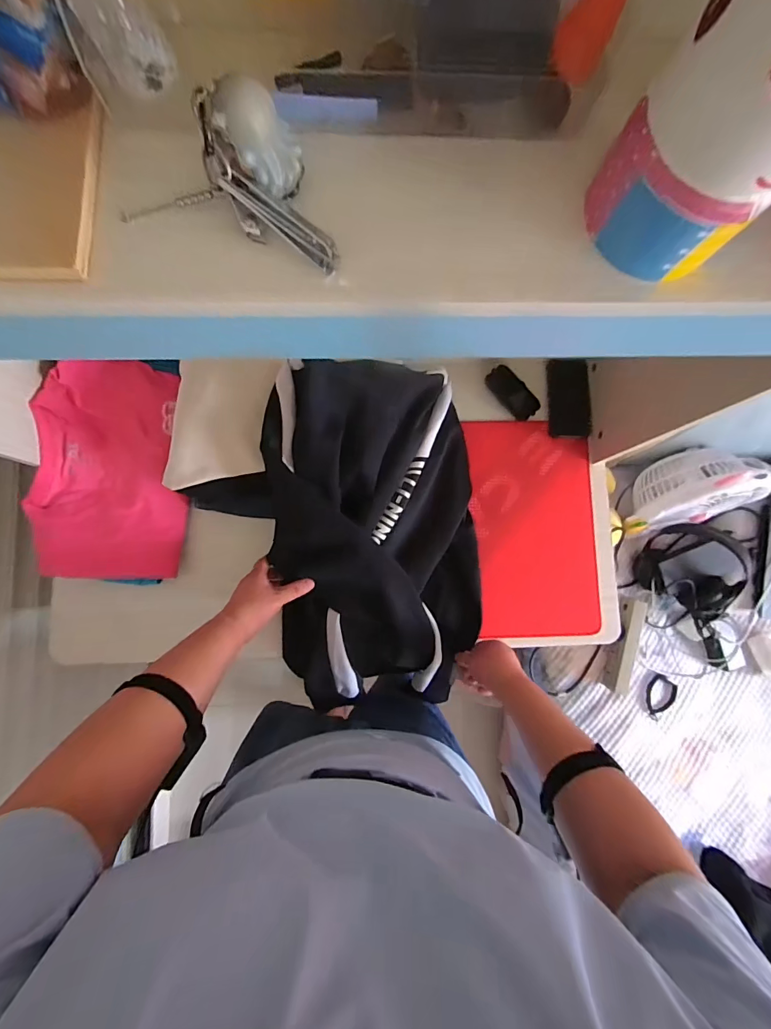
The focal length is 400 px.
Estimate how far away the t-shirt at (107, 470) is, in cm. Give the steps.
Edges: (105, 360), (105, 580)
Physical size ≈ 36.4 cm
Apparent size = 580 - 360 = 220 px
Depth = focal length * physical size / apparent size = 400 * 36.4 / 220 = 66.2 cm
